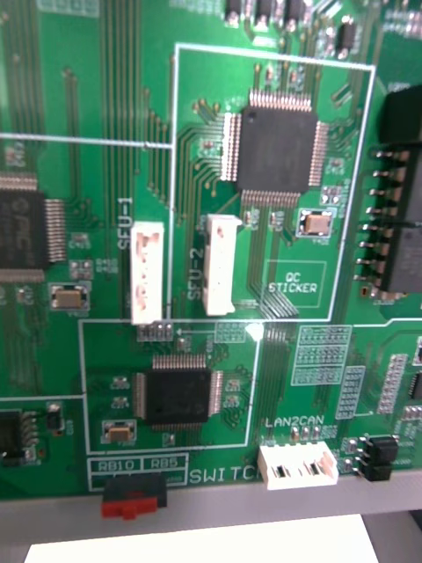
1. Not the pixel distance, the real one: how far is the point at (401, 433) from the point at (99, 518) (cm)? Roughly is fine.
6 centimeters
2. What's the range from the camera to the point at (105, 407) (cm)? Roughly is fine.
5 centimeters
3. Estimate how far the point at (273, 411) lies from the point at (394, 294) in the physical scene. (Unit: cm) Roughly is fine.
3 centimeters
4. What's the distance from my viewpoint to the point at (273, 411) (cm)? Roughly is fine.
6 centimeters
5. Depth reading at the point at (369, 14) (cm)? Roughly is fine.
4 centimeters
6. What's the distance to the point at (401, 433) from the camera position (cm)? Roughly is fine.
6 centimeters
